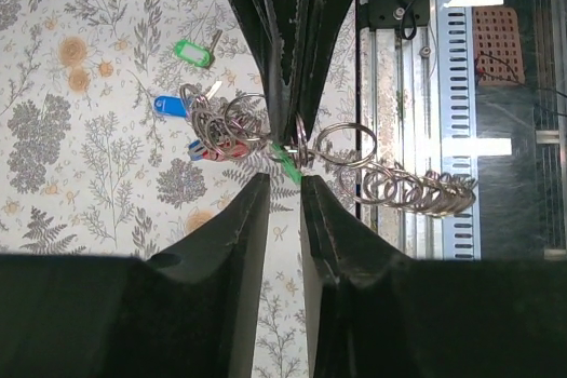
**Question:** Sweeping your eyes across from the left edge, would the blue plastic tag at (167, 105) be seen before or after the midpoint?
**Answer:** before

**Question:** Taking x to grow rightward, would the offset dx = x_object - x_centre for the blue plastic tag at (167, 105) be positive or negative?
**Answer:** negative

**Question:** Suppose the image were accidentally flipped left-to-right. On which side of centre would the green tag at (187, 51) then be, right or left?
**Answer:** right

